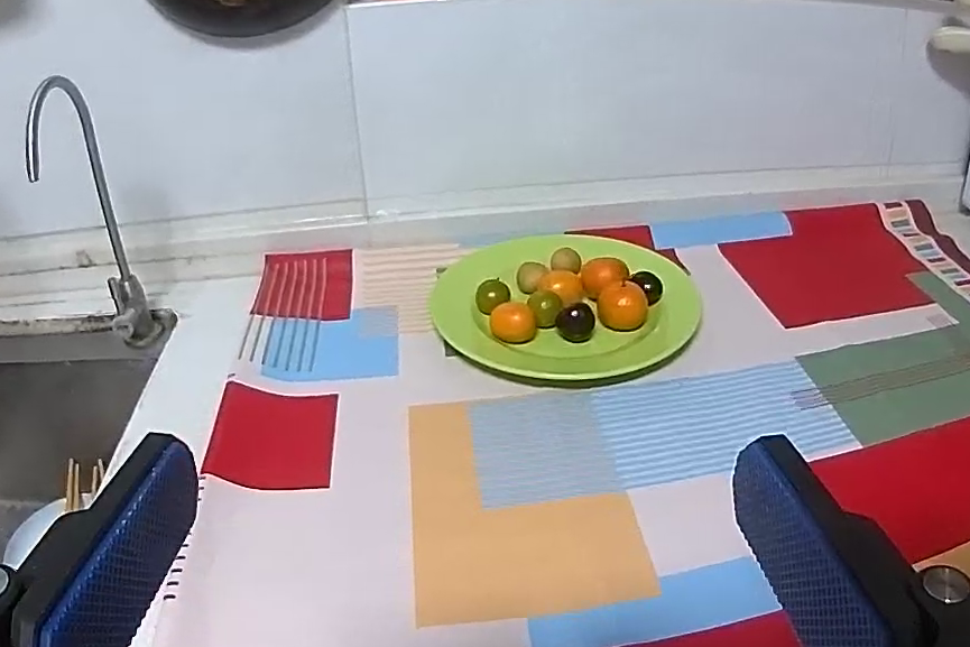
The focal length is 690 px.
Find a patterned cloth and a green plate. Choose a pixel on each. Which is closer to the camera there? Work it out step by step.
Patterned cloth: pixel (476, 618), depth ≈ 31.2 cm
Green plate: pixel (607, 356), depth ≈ 49.3 cm
Compare the depths: 31.2 < 49.3
Answer: patterned cloth
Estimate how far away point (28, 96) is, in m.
0.573
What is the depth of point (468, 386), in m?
0.488
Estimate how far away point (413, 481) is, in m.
0.405
